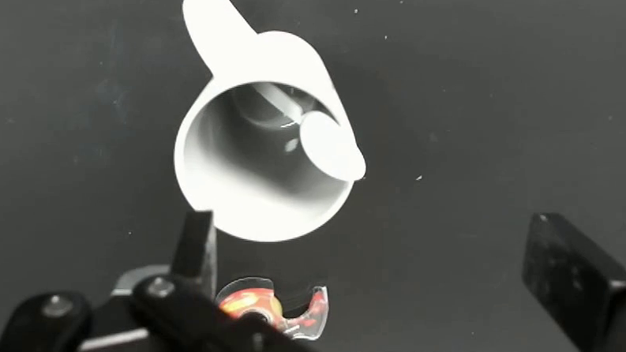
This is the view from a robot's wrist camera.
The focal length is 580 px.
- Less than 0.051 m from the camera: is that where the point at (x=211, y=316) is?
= No.
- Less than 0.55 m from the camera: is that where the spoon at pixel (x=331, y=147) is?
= Yes.
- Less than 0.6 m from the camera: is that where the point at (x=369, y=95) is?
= Yes.
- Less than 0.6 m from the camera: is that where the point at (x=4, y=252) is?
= Yes.
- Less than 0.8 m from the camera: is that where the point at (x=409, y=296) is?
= Yes.
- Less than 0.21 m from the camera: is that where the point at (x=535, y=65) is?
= No.
